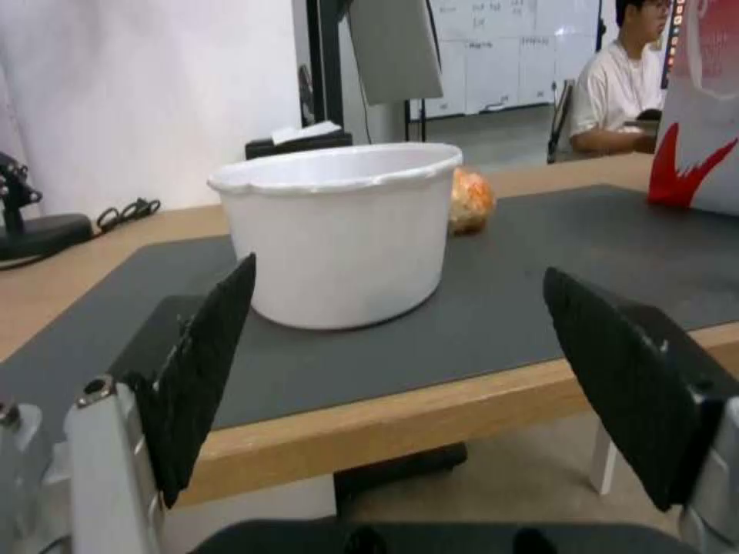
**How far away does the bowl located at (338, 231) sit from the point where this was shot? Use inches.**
~10.3 in

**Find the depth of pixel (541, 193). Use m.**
~0.659 m

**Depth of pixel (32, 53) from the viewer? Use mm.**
~675 mm

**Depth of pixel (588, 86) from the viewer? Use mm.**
~1918 mm

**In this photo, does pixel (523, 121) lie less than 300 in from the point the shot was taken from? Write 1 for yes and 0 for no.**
1

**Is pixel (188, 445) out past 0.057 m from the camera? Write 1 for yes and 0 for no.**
1

